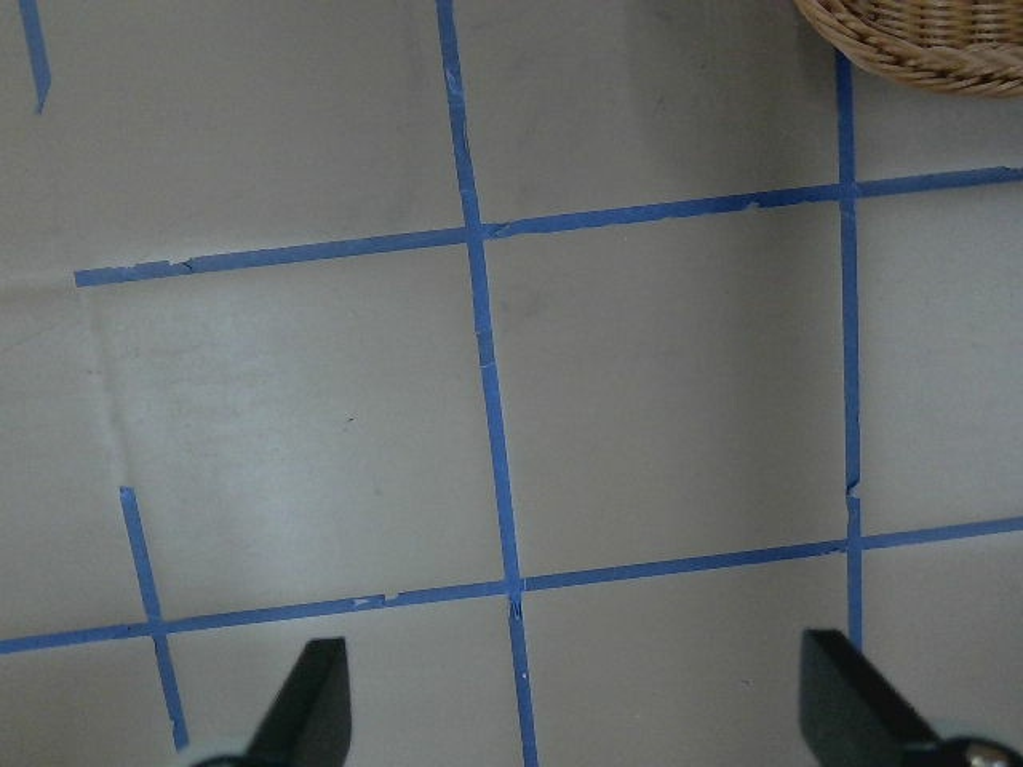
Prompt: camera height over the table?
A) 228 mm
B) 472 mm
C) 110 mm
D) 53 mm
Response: B

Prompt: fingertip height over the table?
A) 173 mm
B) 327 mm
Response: B

